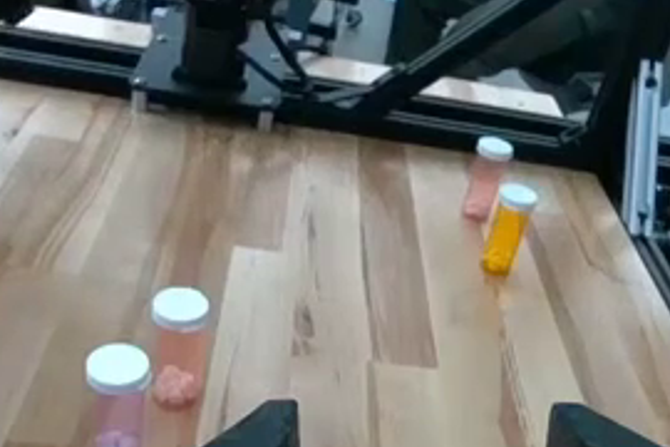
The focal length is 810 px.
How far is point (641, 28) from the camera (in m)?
0.68
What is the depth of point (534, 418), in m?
0.46
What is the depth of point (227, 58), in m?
0.69
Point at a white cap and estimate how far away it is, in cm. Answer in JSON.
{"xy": [120, 366], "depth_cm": 34.5}
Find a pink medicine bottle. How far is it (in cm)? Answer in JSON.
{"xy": [495, 150], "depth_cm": 61.1}
